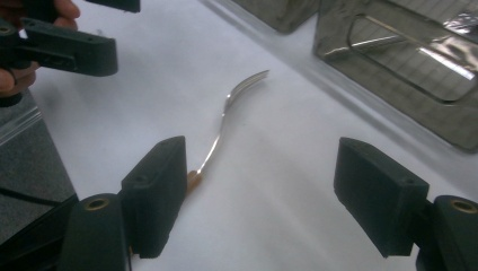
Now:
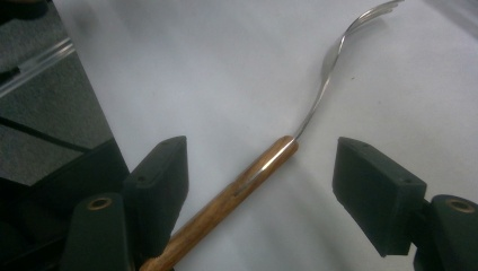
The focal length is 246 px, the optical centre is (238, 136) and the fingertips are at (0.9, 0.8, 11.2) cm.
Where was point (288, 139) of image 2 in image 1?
[193, 173]
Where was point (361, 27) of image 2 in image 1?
[249, 88]
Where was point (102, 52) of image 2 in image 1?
[64, 121]
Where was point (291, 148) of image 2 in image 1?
[195, 180]
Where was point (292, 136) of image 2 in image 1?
[197, 170]
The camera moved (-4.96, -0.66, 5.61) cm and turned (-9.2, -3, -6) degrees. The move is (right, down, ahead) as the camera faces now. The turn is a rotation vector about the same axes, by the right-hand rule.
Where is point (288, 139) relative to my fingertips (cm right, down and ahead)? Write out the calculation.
In image 1: (193, 173)
Lens distortion: small
Without the rotation = (193, 173) rotated by (9.2, 3, 6) degrees = (205, 129)
Shift in x = 205 - 288 = -83 px
Pixels from centre = 205 - 238 = -33 px
Depth = (focal length × move right - pixels from centre × move ahead) / shift = (246 × (-4.96) - (-33) × 5.61) / (-83) = (-1220.16 - (-185.13)) / (-83) = -1035.03 / (-83) = 12.5 cm
Right of the camera = (x - centre x) × depth / focal length = (288 - 238) × 12.5 / 246 = 2.5 cm
Down from the camera = (y - centre y) × depth / focal length = (139 - 136) × 12.5 / 246 = 0.2 cm
From the fingertips = (right, down, depth) - fingertips = (2.5, 0.2, 12.5) - (0.9, 0.8, 11.2) = (1.6, -0.6, 1.3) cm
Is that point where the fingertips would close? maybe
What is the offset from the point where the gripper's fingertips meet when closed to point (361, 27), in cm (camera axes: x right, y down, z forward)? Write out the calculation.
In image 1: (249, 88)
Lens distortion: small
Without the rotation = (249, 88) rotated by (9.2, 3, 6) degrees = (270, 47)
Shift in x = 270 - 361 = -91 px
Pixels from centre = 270 - 238 = 32 px
Depth = (focal length × move right - pixels from centre × move ahead) / shift = (246 × (-4.96) - 32 × 5.61) / (-91) = (-1220.16 - 179.52) / (-91) = -1399.68 / (-91) = 15.4 cm
Right of the camera = (x - centre x) × depth / focal length = (361 - 238) × 15.4 / 246 = 7.7 cm
Down from the camera = (y - centre y) × depth / focal length = (27 - 136) × 15.4 / 246 = -6.8 cm
From the fingertips = (right, down, depth) - fingertips = (7.7, -6.8, 15.4) - (0.9, 0.8, 11.2) = (6.8, -7.6, 4.2) cm
Is that point where the fingertips would close? no
